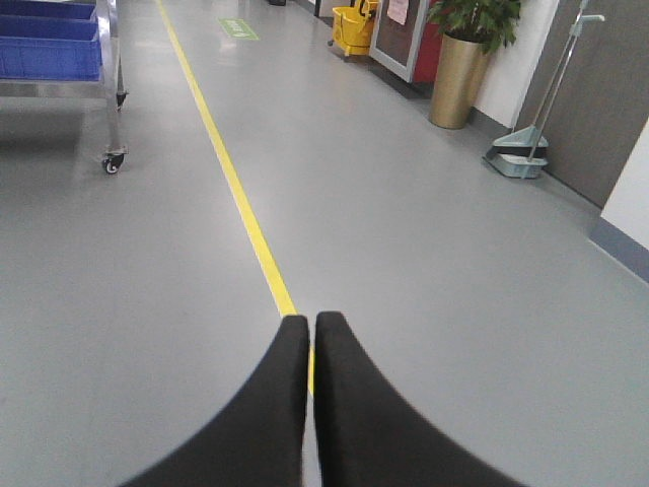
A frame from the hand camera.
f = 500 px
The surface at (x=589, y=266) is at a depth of 80in.
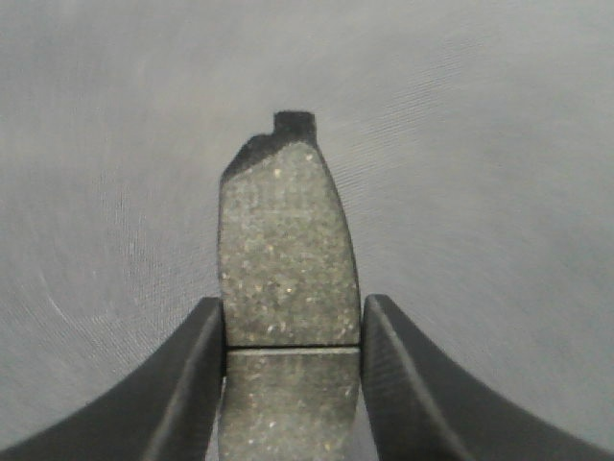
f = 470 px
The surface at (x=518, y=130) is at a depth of 14in.
